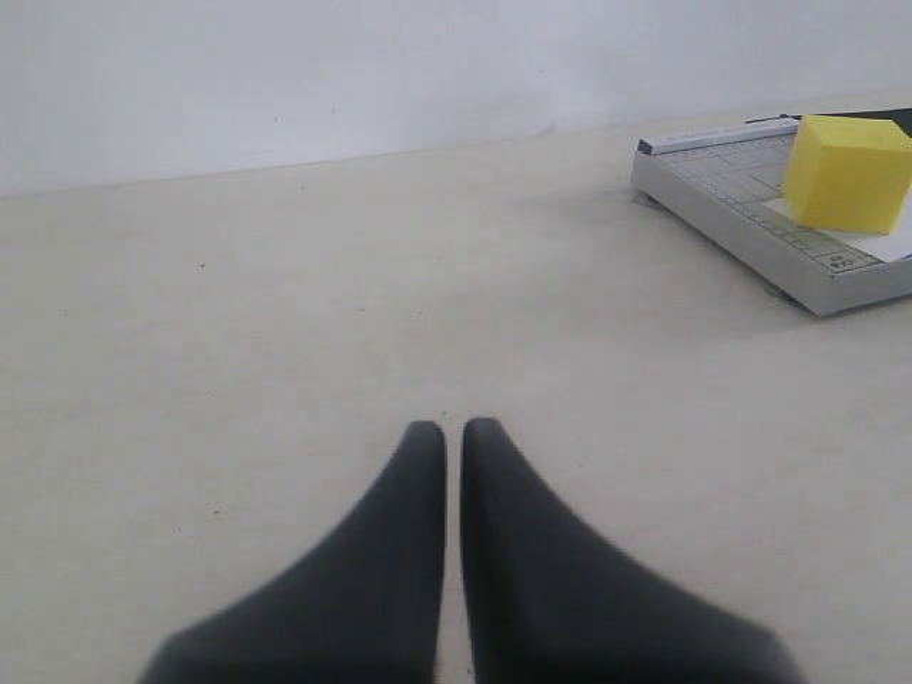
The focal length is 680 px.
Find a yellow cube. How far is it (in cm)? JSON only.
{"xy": [847, 181], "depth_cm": 46.0}
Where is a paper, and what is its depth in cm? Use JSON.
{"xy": [891, 248], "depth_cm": 46.0}
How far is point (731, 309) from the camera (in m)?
0.466
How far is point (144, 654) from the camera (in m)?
0.270
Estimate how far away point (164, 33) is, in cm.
56.4
